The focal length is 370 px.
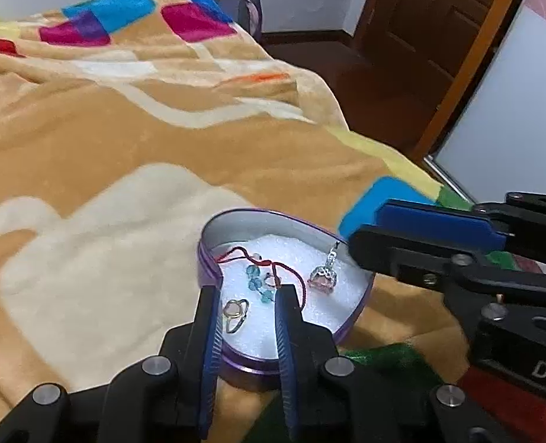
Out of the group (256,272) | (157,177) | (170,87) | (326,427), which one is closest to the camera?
(326,427)

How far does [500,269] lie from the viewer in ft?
0.32

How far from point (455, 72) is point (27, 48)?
5.708ft

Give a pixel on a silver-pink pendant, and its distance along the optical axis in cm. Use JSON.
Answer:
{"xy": [323, 275], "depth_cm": 19.7}

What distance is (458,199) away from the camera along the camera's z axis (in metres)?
0.33

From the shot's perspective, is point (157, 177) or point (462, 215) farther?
point (157, 177)

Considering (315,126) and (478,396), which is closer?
(478,396)

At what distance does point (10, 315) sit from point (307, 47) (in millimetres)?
2007

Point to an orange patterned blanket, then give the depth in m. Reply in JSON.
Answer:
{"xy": [43, 155], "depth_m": 0.212}

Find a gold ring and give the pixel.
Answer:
(235, 312)

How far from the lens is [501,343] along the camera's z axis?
0.08m

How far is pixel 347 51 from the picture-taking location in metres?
1.95

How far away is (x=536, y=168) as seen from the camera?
909 millimetres

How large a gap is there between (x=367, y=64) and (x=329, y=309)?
6.625ft

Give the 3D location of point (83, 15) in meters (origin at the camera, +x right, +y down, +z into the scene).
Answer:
(-0.330, -0.362, 0.501)

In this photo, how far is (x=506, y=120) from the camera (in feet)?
3.09

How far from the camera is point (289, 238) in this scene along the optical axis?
213 mm

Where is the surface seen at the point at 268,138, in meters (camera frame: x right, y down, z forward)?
(-0.003, -0.070, 0.303)

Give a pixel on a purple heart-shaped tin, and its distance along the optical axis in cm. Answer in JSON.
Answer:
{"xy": [347, 325], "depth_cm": 17.4}

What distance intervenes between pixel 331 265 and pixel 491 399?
14.2 centimetres

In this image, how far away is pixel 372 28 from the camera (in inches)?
71.18
